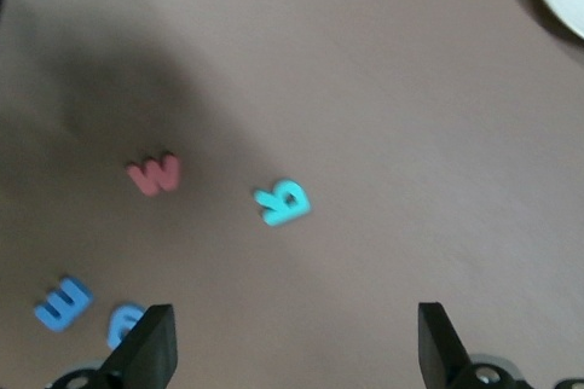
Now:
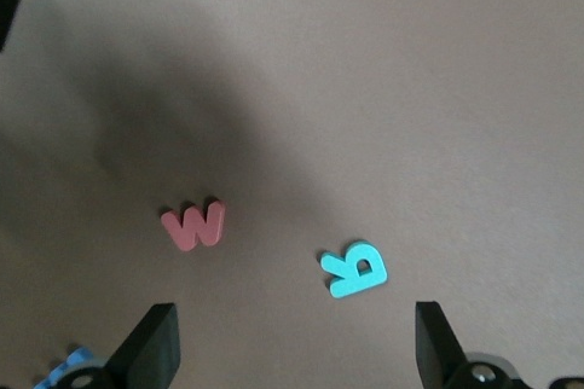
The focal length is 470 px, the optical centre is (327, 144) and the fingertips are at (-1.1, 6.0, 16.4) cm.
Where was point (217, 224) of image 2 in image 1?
[173, 173]
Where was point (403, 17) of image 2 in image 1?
[312, 1]
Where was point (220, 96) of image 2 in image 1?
[167, 71]
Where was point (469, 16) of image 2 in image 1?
out of view
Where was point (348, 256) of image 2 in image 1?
[277, 192]
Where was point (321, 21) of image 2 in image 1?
[245, 7]
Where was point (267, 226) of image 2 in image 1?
[212, 171]
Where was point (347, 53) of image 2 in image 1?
[268, 32]
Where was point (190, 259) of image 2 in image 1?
[153, 201]
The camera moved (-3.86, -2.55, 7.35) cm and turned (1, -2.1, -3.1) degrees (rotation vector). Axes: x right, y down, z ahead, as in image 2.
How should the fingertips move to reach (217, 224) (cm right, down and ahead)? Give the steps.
Match in image 1: (173, 173)
Lens distortion: small
Without the rotation = (173, 173) rotated by (-1, 2.1, 3.1) degrees = (190, 173)
Shift in y = 173 - 224 = -51 px
Pixels from centre = 173 - 144 = 29 px
Depth = (focal length × move down - pixels from centre × move ahead) / shift = (470 × (-2.55) - 29 × 7.35) / (-51) = (-1198.5 - 213.15) / (-51) = -1411.65 / (-51) = 27.7 cm
Right of the camera = (x - centre x) × depth / focal length = (217 - 327) × 27.7 / 470 = -6.5 cm
Down from the camera = (y - centre y) × depth / focal length = (224 - 144) × 27.7 / 470 = 4.7 cm
Offset = (right, down, depth) - fingertips = (-6.5, 4.7, 27.7) - (-1.1, 6.0, 16.4) = (-5.4, -1.3, 11.3) cm
Is that point where the fingertips would close? no
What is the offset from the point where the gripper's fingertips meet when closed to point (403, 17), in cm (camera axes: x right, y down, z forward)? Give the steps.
Match in image 1: (312, 1)
Lens distortion: small
Without the rotation = (312, 1) rotated by (-1, 2.1, 3.1) degrees = (337, 10)
Shift in x = 337 - 403 = -66 px
Pixels from centre = 337 - 327 = 10 px
Depth = (focal length × move right - pixels from centre × move ahead) / shift = (470 × (-3.86) - 10 × 7.35) / (-66) = (-1814.2 - 73.5) / (-66) = -1887.7 / (-66) = 28.6 cm
Right of the camera = (x - centre x) × depth / focal length = (403 - 327) × 28.6 / 470 = 4.6 cm
Down from the camera = (y - centre y) × depth / focal length = (17 - 144) × 28.6 / 470 = -7.7 cm
Offset = (right, down, depth) - fingertips = (4.6, -7.7, 28.6) - (-1.1, 6.0, 16.4) = (5.7, -13.7, 12.2) cm
Is that point where the fingertips would close? no
